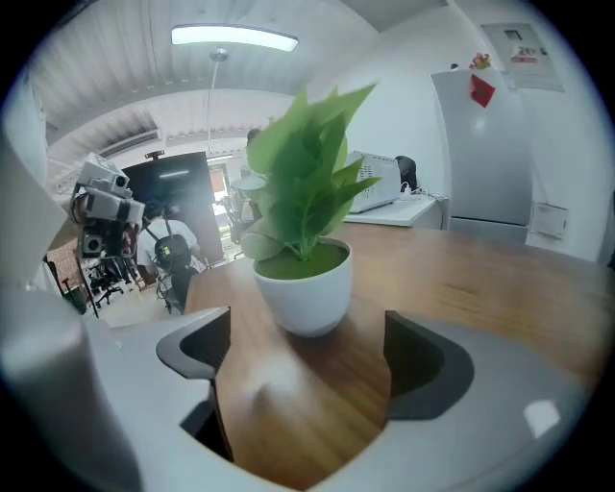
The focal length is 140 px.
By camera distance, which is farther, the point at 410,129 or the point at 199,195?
the point at 199,195

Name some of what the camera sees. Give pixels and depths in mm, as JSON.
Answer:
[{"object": "pot", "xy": [305, 287], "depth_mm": 98}]

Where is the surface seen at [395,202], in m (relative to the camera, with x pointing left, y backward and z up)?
(-0.515, -0.758, 0.241)

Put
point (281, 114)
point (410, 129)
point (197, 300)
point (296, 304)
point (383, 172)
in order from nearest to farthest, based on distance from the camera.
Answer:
1. point (296, 304)
2. point (197, 300)
3. point (383, 172)
4. point (410, 129)
5. point (281, 114)

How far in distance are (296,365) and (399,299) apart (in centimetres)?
14.0

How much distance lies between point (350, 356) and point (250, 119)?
4.21m

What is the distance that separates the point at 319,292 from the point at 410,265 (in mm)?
204

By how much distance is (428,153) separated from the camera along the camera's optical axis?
93.6cm

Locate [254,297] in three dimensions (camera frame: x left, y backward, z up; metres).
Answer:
(0.084, -0.213, -0.085)

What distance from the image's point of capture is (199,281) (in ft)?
0.93

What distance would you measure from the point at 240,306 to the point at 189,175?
6.827 ft

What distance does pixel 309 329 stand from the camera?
11.8cm

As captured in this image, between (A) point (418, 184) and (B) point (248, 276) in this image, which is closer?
(B) point (248, 276)

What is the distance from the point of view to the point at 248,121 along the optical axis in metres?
2.75

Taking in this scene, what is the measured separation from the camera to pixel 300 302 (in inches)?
4.06

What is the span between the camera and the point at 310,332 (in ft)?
0.40

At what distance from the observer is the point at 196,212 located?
1694 mm

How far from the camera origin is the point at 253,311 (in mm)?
181
